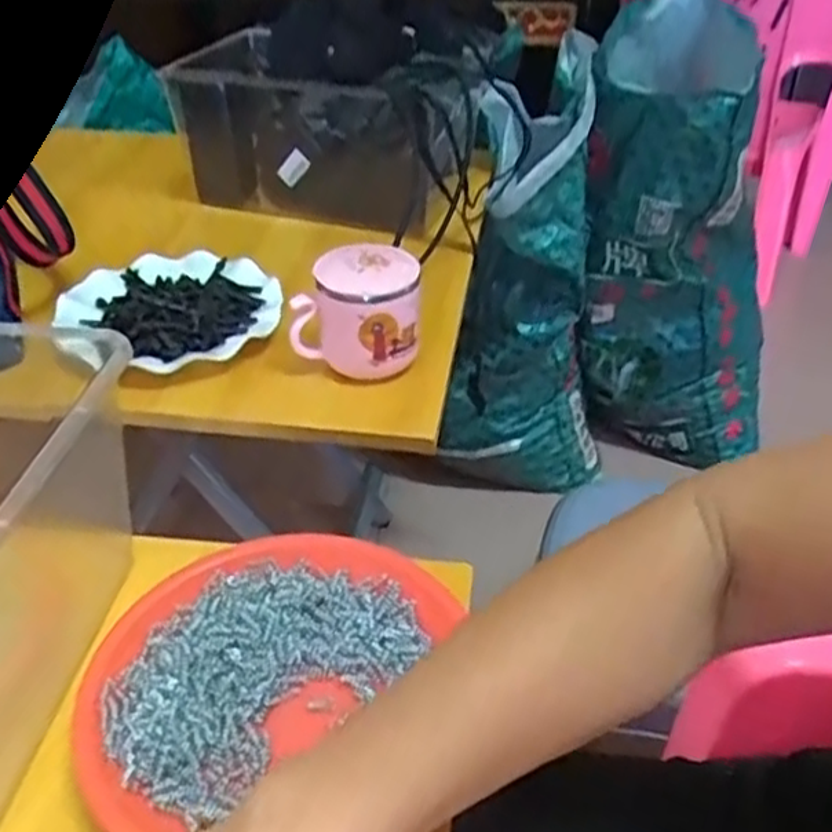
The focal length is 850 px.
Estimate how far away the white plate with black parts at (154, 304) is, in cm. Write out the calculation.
Endpoints: (53, 317), (283, 303)
Physical size ≈ 19.5 cm
Size in pixels = √((283 − 53)² + (317 − 303)²) = 230 px
Depth = focal length × physical size ÷ size in pixels = 850 × 19.5 ÷ 230 = 72.1 cm
